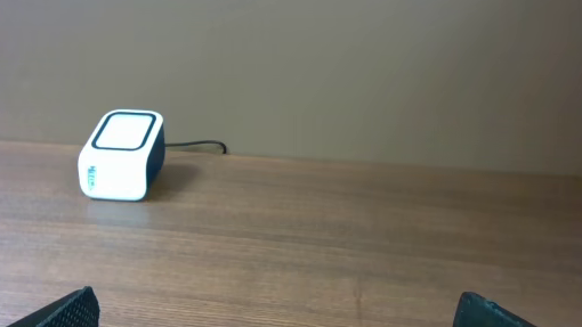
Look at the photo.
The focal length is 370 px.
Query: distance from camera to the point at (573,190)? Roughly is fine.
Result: Somewhere near 59 centimetres.
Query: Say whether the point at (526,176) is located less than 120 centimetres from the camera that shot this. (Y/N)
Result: Y
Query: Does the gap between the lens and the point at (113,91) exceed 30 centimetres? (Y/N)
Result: Y
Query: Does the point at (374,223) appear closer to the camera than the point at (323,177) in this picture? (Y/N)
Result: Y
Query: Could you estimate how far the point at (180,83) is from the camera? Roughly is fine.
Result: I'd estimate 59 centimetres.
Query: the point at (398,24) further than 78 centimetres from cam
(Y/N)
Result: N
